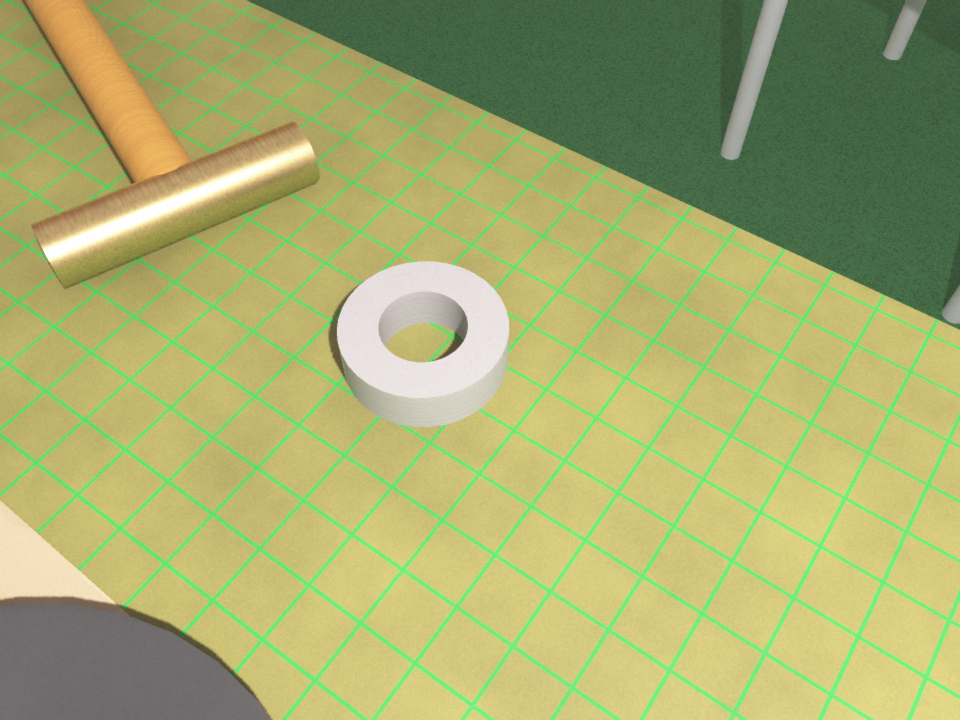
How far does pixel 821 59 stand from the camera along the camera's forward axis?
1429mm

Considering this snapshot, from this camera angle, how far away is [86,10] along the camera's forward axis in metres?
0.423

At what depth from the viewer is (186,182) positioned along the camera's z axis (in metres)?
0.351

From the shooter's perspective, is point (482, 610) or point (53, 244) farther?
point (53, 244)

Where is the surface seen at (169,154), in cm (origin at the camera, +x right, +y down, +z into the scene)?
(-12.6, -8.3, 36.1)

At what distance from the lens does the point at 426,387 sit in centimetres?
30.3

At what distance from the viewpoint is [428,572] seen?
0.285 meters

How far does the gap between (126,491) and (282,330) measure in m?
0.081

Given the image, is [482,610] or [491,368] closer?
[482,610]

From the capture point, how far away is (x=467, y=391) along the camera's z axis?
305 mm

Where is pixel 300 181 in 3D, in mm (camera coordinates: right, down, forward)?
(-75, -74, 372)

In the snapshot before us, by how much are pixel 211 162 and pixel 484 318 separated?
0.431 feet

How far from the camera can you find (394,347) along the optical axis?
0.336 m

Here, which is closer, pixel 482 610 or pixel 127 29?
pixel 482 610

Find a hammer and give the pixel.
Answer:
[152,160]

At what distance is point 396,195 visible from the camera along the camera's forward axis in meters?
0.383

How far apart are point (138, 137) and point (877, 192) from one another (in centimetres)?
113.9

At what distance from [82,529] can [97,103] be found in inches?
7.63
